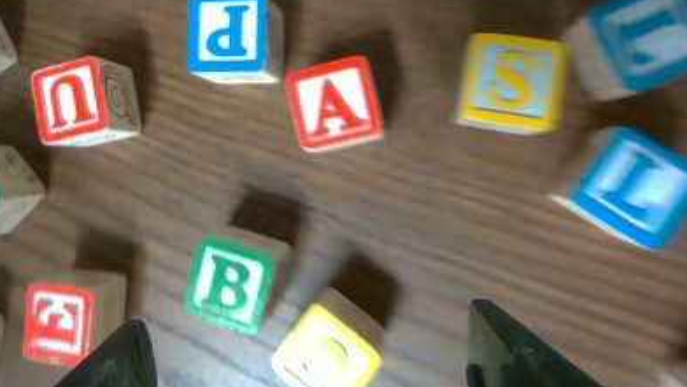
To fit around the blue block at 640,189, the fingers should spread 3 cm.
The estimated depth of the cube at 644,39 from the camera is 18 cm.
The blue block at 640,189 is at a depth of 18 cm.
